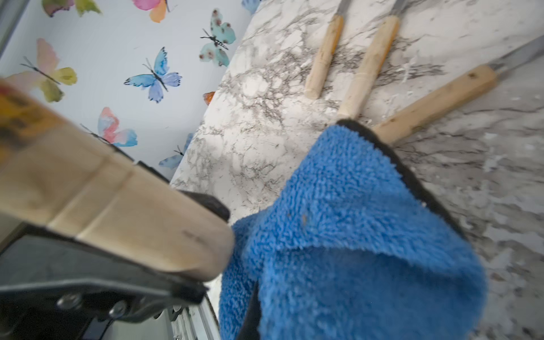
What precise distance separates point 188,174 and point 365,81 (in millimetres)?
457

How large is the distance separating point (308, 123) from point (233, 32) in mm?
510

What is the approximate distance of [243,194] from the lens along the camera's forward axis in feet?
1.072

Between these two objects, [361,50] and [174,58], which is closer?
[361,50]

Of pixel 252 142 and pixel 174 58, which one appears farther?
pixel 174 58

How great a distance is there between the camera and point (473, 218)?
0.139 meters

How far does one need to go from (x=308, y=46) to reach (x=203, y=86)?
0.393 meters

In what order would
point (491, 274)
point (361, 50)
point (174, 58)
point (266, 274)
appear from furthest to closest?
point (174, 58)
point (361, 50)
point (491, 274)
point (266, 274)

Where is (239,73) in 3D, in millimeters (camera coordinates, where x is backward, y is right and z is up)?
(-507, -91, 237)

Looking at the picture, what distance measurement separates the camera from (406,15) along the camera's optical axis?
0.232 metres

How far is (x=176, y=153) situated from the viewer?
62.1 centimetres

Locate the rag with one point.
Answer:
(353, 235)

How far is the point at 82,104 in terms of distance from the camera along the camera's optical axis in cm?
46.4

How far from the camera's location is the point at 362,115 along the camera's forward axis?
0.742 ft

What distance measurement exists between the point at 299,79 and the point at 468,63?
21.2 cm

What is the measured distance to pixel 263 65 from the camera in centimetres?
43.3

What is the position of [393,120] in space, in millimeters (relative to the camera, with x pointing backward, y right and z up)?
(-178, 112, 42)

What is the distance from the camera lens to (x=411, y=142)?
182mm
